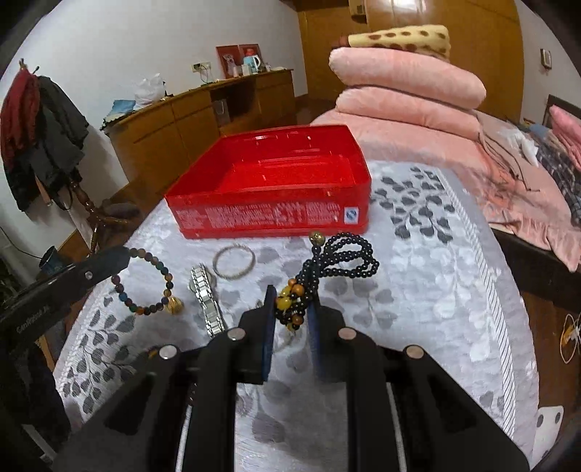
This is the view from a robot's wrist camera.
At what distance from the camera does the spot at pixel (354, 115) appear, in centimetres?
80.0 centimetres

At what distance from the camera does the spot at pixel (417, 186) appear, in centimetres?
31.2 centimetres

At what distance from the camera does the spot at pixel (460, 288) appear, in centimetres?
17.7 centimetres

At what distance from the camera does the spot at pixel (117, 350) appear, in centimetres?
16.5 centimetres

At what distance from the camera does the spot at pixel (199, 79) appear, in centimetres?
170.1 centimetres

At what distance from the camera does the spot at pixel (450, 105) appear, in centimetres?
58.4 centimetres

